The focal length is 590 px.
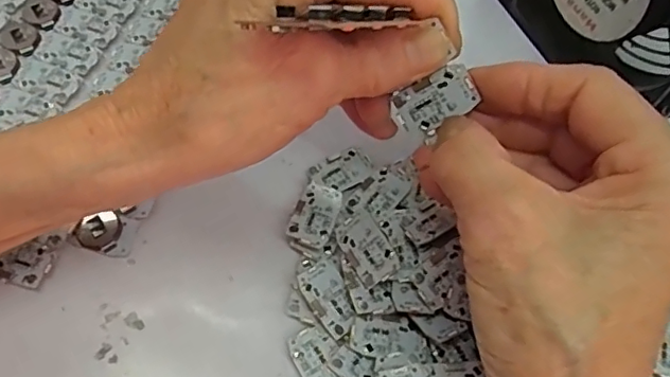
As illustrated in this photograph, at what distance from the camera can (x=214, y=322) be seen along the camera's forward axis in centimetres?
23.6

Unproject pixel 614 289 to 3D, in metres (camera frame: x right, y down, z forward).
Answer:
(0.072, 0.026, 0.152)

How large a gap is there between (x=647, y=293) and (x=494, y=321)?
0.039 m

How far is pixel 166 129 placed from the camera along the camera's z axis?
0.569 ft

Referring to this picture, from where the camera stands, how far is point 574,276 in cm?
15.3

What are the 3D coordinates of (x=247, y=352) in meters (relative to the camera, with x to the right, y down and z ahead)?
(-0.034, 0.064, 0.232)

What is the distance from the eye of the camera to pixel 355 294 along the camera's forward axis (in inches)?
9.08

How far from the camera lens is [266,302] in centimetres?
24.0

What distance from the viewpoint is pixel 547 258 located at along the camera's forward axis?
0.510ft

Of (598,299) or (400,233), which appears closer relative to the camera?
(598,299)

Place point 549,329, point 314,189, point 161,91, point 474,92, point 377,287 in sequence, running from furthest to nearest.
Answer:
1. point 314,189
2. point 377,287
3. point 474,92
4. point 161,91
5. point 549,329

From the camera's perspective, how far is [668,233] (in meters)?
0.155

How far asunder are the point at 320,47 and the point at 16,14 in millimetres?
207

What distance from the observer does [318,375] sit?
0.737 feet

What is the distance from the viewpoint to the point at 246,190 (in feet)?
0.857

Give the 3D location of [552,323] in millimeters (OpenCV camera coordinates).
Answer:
(55, 34, 150)

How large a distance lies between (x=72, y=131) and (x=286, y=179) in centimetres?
10.4

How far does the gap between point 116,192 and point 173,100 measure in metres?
0.037

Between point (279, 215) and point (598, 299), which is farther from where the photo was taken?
point (279, 215)

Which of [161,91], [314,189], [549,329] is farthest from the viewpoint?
[314,189]

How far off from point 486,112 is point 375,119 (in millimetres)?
41

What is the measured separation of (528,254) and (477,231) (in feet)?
0.049
